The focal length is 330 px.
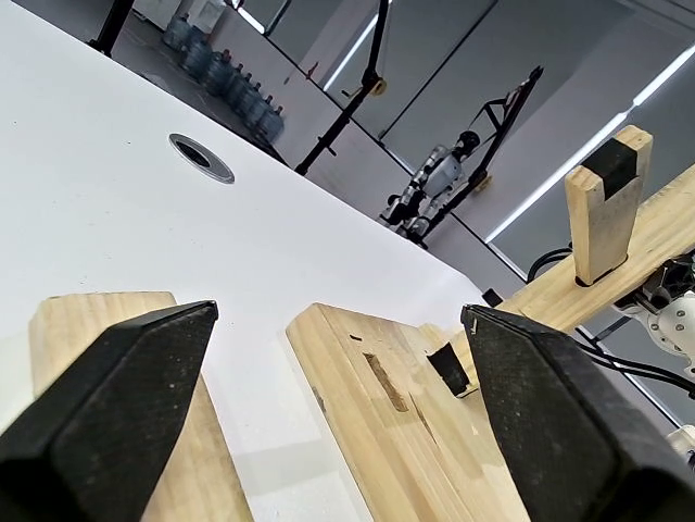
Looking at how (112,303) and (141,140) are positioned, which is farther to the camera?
(141,140)

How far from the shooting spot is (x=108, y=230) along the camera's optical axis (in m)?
0.158

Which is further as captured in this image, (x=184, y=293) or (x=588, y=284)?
(x=588, y=284)

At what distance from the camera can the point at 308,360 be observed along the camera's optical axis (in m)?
0.182

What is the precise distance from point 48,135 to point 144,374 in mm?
190

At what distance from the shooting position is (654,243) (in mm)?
224

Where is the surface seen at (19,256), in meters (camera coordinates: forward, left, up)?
(0.118, 0.118, 0.010)

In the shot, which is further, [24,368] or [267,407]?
[267,407]

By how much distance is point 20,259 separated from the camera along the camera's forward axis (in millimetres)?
117

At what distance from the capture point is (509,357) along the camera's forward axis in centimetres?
7.5

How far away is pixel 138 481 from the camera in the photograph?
0.062 metres

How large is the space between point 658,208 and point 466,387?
0.607ft

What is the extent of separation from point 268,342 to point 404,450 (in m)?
0.088

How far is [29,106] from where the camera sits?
0.591ft

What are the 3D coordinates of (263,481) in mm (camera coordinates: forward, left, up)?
(122, 31, -73)

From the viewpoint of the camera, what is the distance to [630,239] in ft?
0.681

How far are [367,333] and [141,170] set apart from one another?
18.1cm
